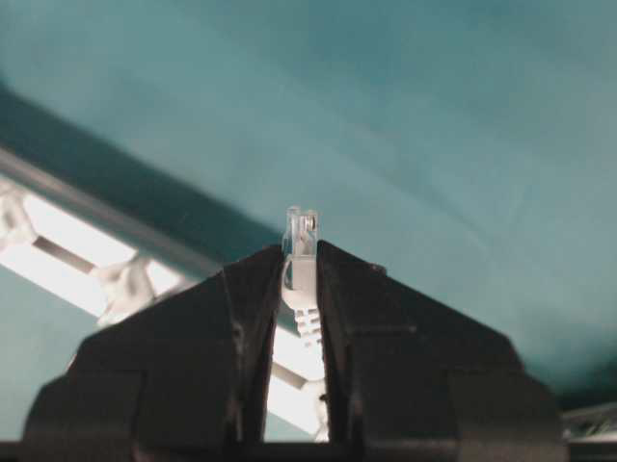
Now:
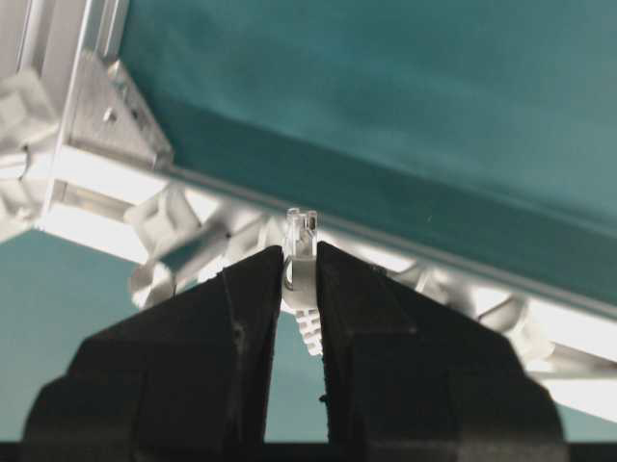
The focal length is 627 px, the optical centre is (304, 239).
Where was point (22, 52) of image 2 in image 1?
out of view
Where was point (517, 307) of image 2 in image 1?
hidden
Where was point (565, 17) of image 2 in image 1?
[318, 58]
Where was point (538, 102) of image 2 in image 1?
[287, 131]
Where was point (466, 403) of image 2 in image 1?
on the gripper
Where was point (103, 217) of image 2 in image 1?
out of view
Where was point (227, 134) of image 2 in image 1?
[23, 108]
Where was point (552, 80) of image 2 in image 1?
[302, 113]
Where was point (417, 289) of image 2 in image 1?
[123, 279]
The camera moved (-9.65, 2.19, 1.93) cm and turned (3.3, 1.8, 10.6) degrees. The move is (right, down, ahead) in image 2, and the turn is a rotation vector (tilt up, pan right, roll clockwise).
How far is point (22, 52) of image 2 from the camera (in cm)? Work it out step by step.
Same point in image 1: out of view, so can't triangulate
Estimated depth ≈ 19.9 cm
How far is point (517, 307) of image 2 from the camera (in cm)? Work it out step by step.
Same point in image 1: hidden, so can't triangulate
Estimated depth ≈ 18.8 cm
